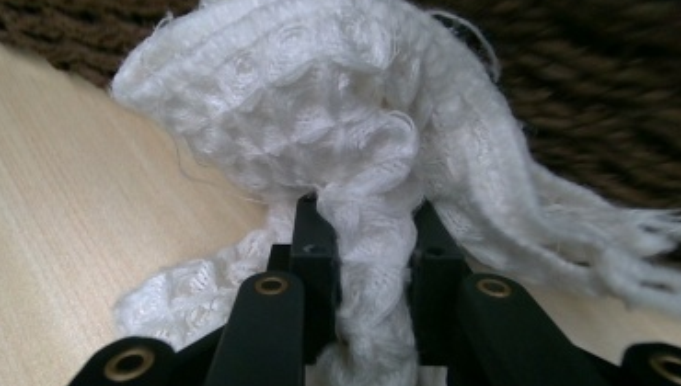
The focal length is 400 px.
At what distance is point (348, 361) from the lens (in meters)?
0.076

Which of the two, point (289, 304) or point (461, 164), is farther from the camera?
point (461, 164)

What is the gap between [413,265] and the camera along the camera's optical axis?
7.9cm

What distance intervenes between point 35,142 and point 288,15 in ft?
0.394

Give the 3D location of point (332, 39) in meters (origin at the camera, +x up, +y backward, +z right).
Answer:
(0.028, -0.072, -0.002)

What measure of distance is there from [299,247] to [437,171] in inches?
1.41

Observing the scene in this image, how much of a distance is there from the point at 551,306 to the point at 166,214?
12.3 cm

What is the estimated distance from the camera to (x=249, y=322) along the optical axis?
6.0 centimetres

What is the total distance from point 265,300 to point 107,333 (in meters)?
0.075

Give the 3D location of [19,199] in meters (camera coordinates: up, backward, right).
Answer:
(-0.002, -0.129, -0.108)

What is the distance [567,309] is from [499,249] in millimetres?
48

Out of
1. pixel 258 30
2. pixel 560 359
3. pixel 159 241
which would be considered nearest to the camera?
pixel 560 359

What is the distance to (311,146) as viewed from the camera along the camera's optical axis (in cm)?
8.1

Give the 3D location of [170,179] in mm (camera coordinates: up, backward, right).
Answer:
(5, -136, -59)

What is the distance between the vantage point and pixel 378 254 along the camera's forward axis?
79mm

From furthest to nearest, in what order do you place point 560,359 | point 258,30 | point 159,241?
1. point 159,241
2. point 258,30
3. point 560,359

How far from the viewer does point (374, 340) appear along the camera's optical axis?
0.074 meters

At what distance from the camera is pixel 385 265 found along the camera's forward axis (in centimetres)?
7.8

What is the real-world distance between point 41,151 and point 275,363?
0.442 ft

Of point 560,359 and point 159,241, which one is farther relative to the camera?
point 159,241

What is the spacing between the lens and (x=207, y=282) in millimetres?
94

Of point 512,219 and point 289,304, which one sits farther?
point 512,219

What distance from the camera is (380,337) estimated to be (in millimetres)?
75
